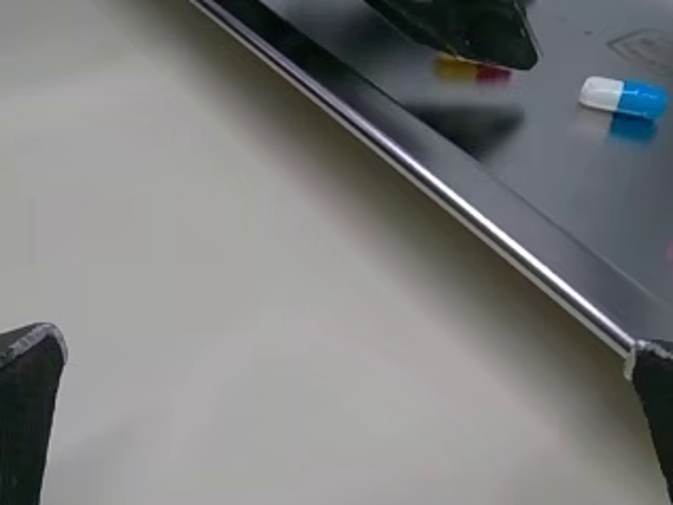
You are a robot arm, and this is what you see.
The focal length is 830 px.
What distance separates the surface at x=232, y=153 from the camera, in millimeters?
about 191 millimeters
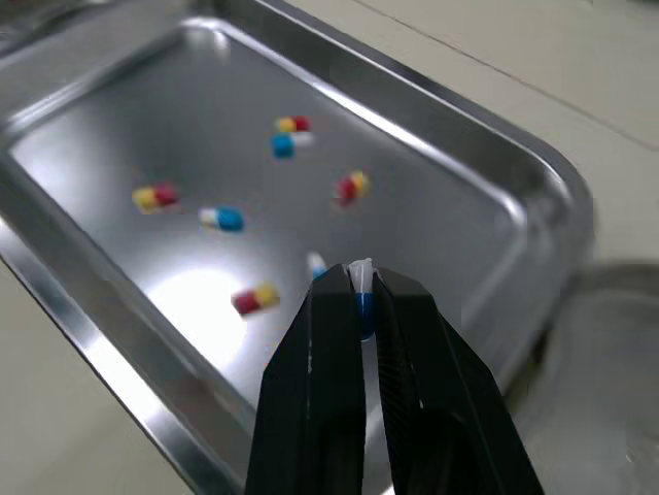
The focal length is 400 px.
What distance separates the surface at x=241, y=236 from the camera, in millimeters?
about 203 millimeters
